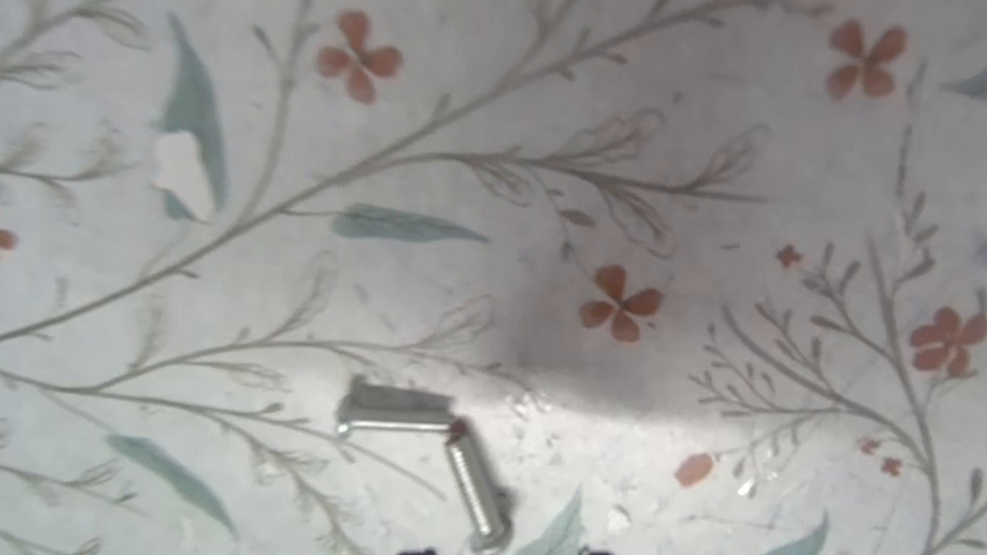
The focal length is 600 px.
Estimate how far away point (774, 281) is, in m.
0.110
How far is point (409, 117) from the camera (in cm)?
10.9
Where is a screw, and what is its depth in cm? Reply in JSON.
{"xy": [483, 502], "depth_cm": 13.0}
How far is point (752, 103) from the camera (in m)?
0.103
